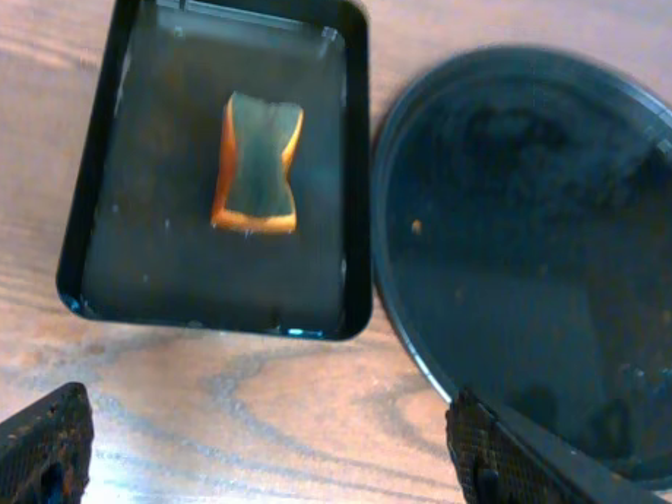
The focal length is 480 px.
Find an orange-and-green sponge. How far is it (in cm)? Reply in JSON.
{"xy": [260, 161], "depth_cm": 31.5}
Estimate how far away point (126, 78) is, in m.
0.35
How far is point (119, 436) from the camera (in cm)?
27.8
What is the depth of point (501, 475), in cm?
7.7
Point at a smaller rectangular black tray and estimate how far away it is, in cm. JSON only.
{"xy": [100, 197], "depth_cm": 31.5}
